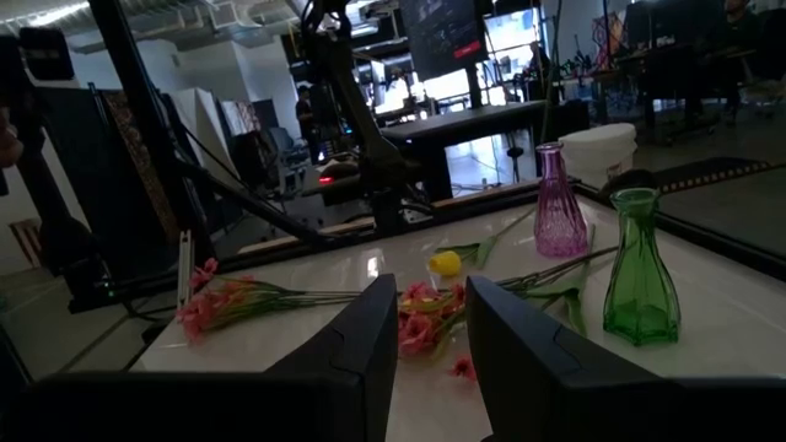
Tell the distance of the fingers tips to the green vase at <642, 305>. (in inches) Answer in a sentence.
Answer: Distance from the claw tips to the green vase at <642, 305> is estimated at 12.3 inches.
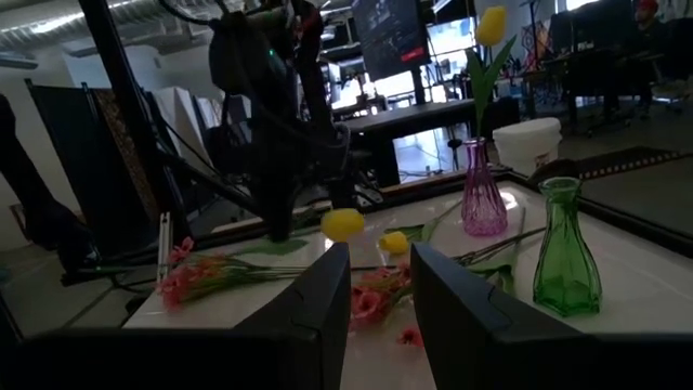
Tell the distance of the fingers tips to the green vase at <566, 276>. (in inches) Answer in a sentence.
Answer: Distance from the claw tips to the green vase at <566, 276> is estimated at 12.4 inches.
